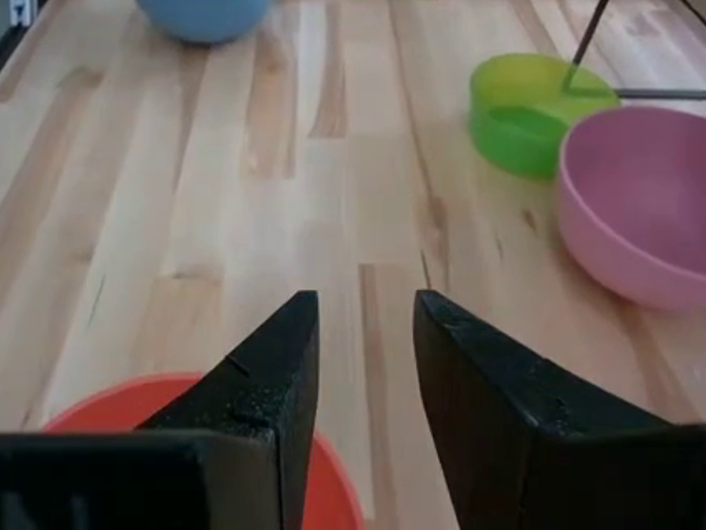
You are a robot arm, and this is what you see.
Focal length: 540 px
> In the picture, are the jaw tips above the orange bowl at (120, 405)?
yes
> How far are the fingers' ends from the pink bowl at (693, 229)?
0.36 m
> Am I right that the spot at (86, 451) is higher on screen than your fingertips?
no
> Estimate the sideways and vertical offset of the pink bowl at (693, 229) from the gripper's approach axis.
right: 0.24 m, then down: 0.07 m
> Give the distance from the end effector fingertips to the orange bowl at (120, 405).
0.16 m
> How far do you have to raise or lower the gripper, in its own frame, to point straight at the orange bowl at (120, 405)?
down: 0.09 m
